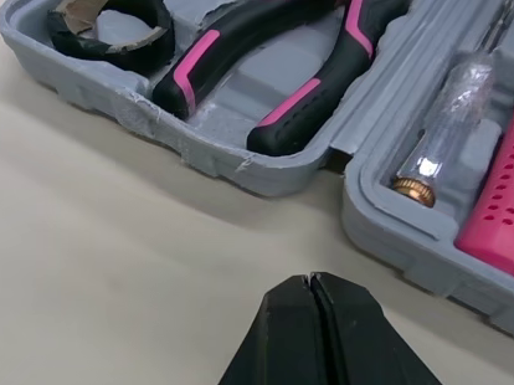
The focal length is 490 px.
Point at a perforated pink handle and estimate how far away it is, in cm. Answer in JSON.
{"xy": [507, 229], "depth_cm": 12.9}
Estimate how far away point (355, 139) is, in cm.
14.3
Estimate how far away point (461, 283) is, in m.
0.12
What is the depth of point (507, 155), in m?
0.15
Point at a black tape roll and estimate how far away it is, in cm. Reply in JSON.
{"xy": [73, 18], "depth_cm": 17.1}
